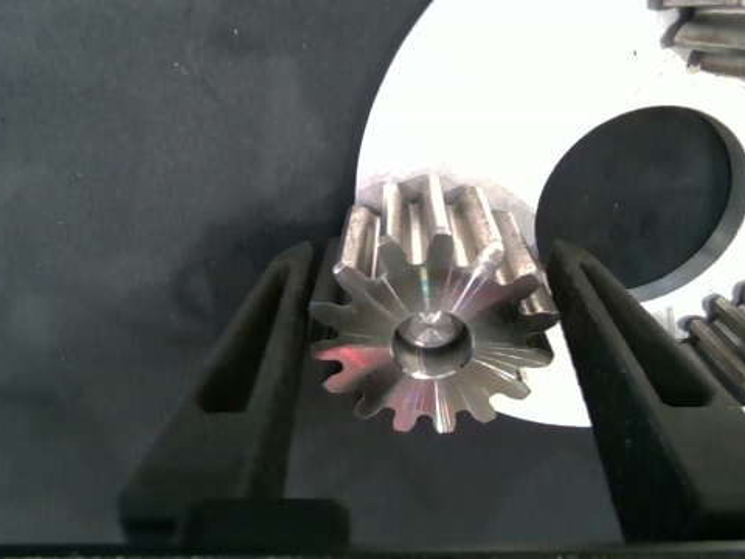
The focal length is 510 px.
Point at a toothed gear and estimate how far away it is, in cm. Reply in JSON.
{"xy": [436, 270], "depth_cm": 9.5}
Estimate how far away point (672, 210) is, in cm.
12.6
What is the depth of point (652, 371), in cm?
8.5
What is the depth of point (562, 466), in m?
0.17
